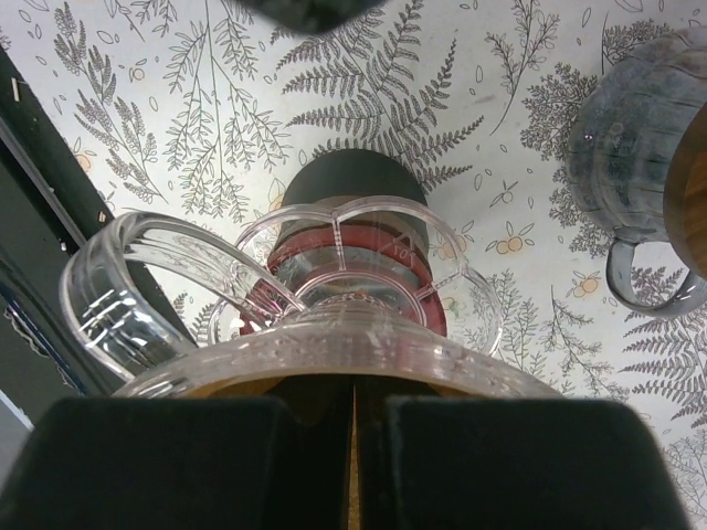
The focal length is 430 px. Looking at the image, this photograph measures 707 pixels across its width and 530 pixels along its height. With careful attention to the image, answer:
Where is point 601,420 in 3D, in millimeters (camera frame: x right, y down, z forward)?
(18, 11, 32)

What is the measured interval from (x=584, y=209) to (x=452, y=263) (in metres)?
0.083

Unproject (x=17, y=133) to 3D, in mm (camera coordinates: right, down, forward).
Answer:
(-210, -84, 264)

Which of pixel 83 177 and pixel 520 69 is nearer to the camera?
pixel 520 69

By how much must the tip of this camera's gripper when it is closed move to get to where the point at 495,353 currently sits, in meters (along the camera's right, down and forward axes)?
(0.100, 0.041, 0.160)

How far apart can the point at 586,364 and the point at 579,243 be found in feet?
0.318

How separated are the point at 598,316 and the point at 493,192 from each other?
0.119 metres

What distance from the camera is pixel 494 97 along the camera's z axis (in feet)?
0.790

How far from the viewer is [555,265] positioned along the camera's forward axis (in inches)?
11.05

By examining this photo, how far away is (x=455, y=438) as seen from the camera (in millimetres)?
34

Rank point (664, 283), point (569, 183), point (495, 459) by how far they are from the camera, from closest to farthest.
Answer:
point (495, 459)
point (569, 183)
point (664, 283)

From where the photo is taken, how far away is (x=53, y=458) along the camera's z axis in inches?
1.21

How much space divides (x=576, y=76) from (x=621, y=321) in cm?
16.7

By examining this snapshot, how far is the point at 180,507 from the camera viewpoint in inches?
1.14

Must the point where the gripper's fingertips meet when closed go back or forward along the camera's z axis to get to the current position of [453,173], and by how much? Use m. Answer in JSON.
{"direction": "forward", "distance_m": 0.109}

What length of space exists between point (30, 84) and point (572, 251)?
34.0cm

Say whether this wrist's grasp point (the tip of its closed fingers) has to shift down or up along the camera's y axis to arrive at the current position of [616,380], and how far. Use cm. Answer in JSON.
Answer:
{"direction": "down", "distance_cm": 6.2}

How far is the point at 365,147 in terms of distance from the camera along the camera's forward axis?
0.254 m

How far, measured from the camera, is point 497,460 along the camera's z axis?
3.0 centimetres

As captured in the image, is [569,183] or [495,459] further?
[569,183]

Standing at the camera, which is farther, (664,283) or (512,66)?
(664,283)

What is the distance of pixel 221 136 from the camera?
0.253 meters

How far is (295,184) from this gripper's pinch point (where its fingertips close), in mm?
129

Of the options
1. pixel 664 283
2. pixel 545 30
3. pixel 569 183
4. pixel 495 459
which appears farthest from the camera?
pixel 664 283

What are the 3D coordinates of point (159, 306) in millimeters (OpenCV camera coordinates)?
(-141, 26, 306)

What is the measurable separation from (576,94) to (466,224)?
0.306 feet

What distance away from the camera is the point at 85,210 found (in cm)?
28.0
